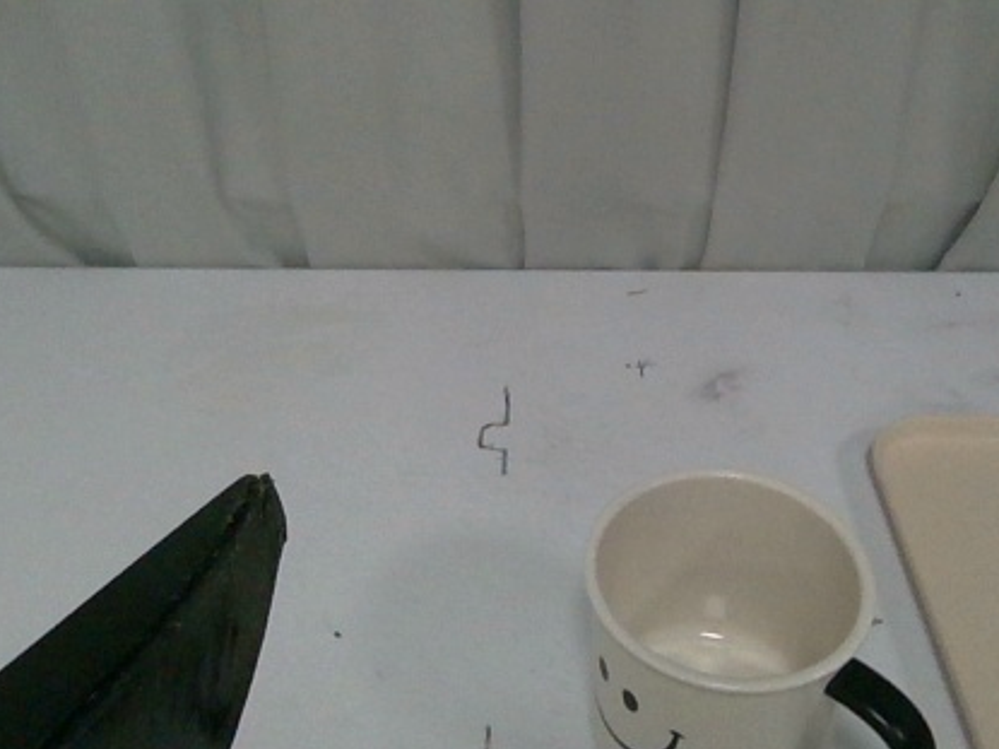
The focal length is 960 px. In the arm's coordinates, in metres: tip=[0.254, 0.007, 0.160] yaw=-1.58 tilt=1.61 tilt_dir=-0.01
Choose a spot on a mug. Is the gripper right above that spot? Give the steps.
Mug: pixel (723, 656)
Where the gripper would land: below the image
Error right in the image ≈ 0.060 m
Error up in the image ≈ 0.188 m
Image right, in the arm's axes = (cos(yaw), sin(yaw)) = (cos(-1.58), sin(-1.58)) = (-0.009, -1.000)
Image up, in the arm's axes = (-sin(yaw), cos(yaw)) = (1.000, -0.009)
Move = error right * image right + error up * image up = 0.060 * (-0.009, -1.000) + 0.188 * (1.000, -0.009) = (0.187, -0.062) m
New position = tip + move = (0.254, 0.007) + (0.187, -0.062) = (0.441, -0.055) m
Length of the move = sqrt(0.187^2 + (-0.062)^2) = 0.197 m
Lined up (within 0.02 m)? 0.197 >= 0.02, so no
